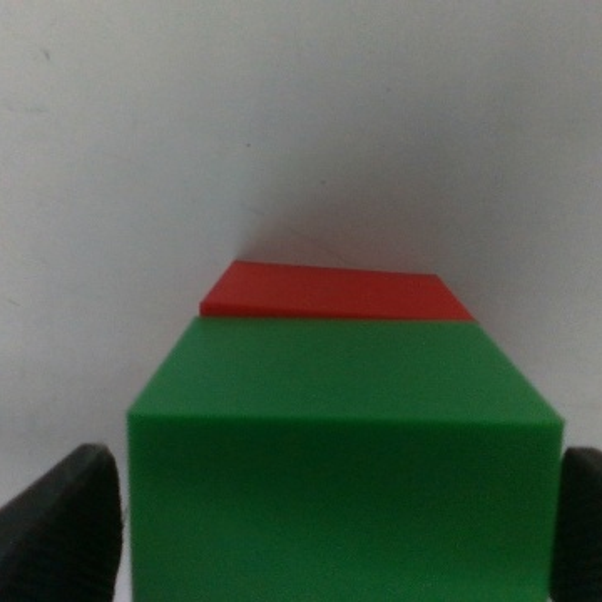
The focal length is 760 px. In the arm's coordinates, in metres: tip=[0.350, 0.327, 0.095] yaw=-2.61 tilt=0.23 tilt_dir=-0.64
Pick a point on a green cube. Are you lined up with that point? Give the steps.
Green cube: pixel (340, 452)
Spot straight below the gripper: (333, 501)
Error right in the picture ≈ 0.001 m
Error up in the picture ≈ 0.013 m
Picture right, in the arm's axes = (cos(yaw), sin(yaw)) = (cos(-2.61), sin(-2.61)) = (-0.862, -0.507)
Picture up, in the arm's axes = (-sin(yaw), cos(yaw)) = (0.507, -0.862)
Move = error right × picture right + error up × picture up = 0.001 × (-0.862, -0.507) + 0.013 × (0.507, -0.862) = (0.006, -0.012) m
Goal = tip + move = (0.350, 0.327) + (0.006, -0.012) = (0.356, 0.315) m
Distance to move = √(0.006² + (-0.012)²) = 0.013 m
Lined up (within 0.02 m)? 0.013 < 0.02, so yes
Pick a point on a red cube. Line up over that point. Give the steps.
Red cube: pixel (333, 291)
Spot straight below the gripper: (333, 501)
Error right in the picture ≈ -0.002 m
Error up in the picture ≈ 0.027 m
Picture right, in the arm's axes = (cos(yaw), sin(yaw)) = (cos(-2.61), sin(-2.61)) = (-0.862, -0.507)
Picture up, in the arm's axes = (-sin(yaw), cos(yaw)) = (0.507, -0.862)
Move = error right × picture right + error up × picture up = -0.002 × (-0.862, -0.507) + 0.027 × (0.507, -0.862) = (0.015, -0.022) m
Goal = tip + move = (0.350, 0.327) + (0.015, -0.022) = (0.365, 0.305) m
Distance to move = √(0.015² + (-0.022)²) = 0.027 m
Lined up already (within 0.02 m)? 0.027 ≥ 0.02, so no
